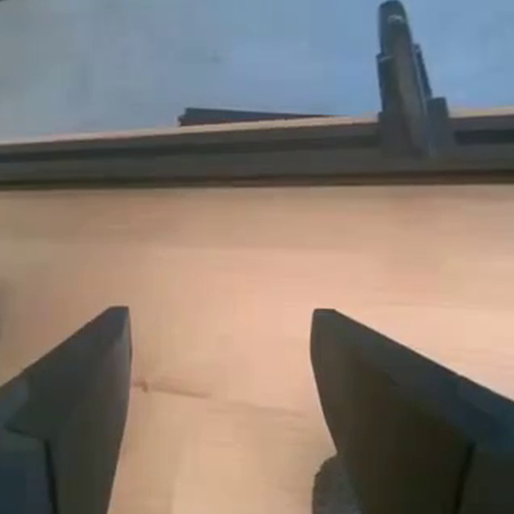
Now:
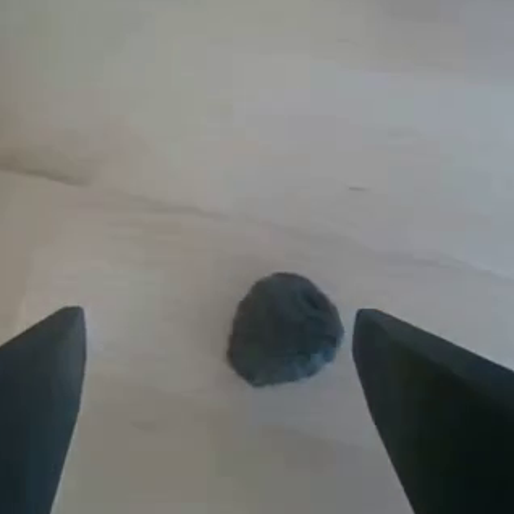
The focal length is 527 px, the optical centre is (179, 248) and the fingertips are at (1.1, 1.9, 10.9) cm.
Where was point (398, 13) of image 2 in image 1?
[403, 267]
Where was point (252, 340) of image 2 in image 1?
[324, 503]
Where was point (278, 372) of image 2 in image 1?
out of view
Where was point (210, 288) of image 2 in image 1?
[295, 466]
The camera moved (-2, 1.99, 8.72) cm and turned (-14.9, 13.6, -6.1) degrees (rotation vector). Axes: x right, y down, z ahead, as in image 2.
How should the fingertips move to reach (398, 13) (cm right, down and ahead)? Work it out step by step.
Same point in image 1: (403, 267)
Lens distortion: small
Without the rotation = (403, 267) rotated by (14.9, -13.6, 6.1) degrees = (273, 147)
Parallax in y = 147 - 13 = 134 px
Pixels from centre = 147 - 248 = -101 px
Depth = (focal length * move down - pixels from centre * move ahead) / parallax = (527 * 1.99 - (-101) * 8.72) / 134 = (1048.73 - (-880.72)) / 134 = 1929.45 / 134 = 14.4 cm
Right of the camera = (x - centre x) * depth / focal length = (398 - 179) * 14.4 / 527 = 6.0 cm
Down from the camera = (y - centre y) * depth / focal length = (13 - 248) * 14.4 / 527 = -6.4 cm
From the fingertips = (right, down, depth) - fingertips = (6.0, -6.4, 14.4) - (1.1, 1.9, 10.9) = (4.9, -8.3, 3.5) cm
Between the fingers? no
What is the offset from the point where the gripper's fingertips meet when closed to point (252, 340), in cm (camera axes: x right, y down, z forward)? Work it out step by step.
Same point in image 1: (324, 503)
Lens distortion: small
Without the rotation = (324, 503) rotated by (14.9, -13.6, 6.1) degrees = (171, 351)
Parallax in x = 171 - 252 = -81 px
Pixels from centre = 171 - 179 = -8 px
Depth = (focal length * move right - pixels from centre * move ahead) / parallax = (527 * (-2) - (-8) * 8.72) / (-81) = (-1054 - (-69.76)) / (-81) = -984.24 / (-81) = 12.2 cm
Right of the camera = (x - centre x) * depth / focal length = (252 - 179) * 12.2 / 527 = 1.7 cm
Down from the camera = (y - centre y) * depth / focal length = (340 - 248) * 12.2 / 527 = 2.1 cm
From the fingertips = (right, down, depth) - fingertips = (1.7, 2.1, 12.2) - (1.1, 1.9, 10.9) = (0.6, 0.2, 1.3) cm
Between the fingers? maybe
